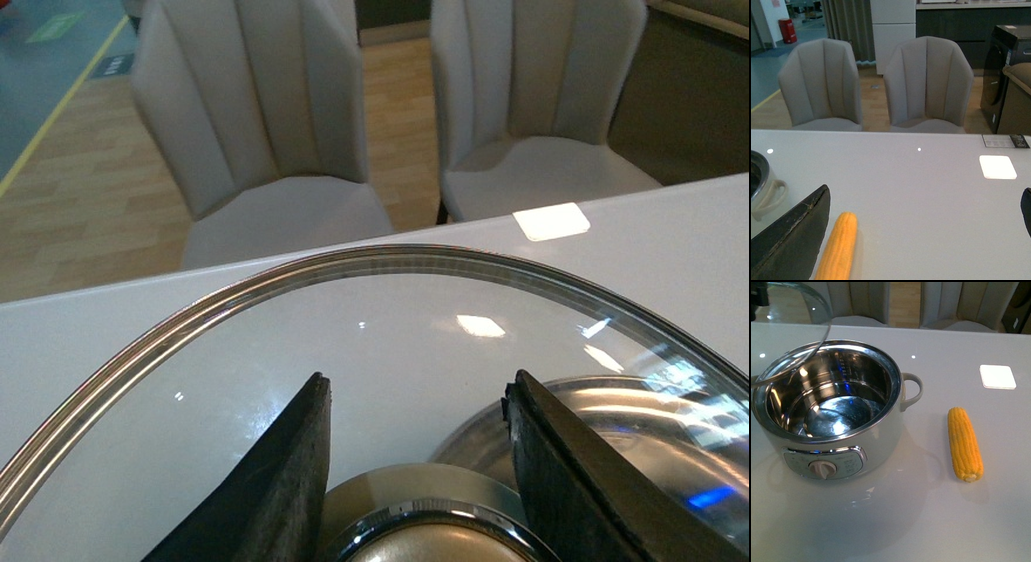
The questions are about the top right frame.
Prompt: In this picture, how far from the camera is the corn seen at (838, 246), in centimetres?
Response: Somewhere near 39.1 cm.

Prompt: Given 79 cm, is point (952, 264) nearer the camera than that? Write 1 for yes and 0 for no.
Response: 1

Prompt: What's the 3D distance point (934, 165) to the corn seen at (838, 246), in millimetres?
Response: Just about 351 mm.

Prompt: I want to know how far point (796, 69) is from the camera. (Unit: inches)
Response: Approximately 49.8 in.

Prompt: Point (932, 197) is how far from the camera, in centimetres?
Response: Depth: 54.9 cm.

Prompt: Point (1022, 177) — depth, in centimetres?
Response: Somewhere near 59.3 cm.

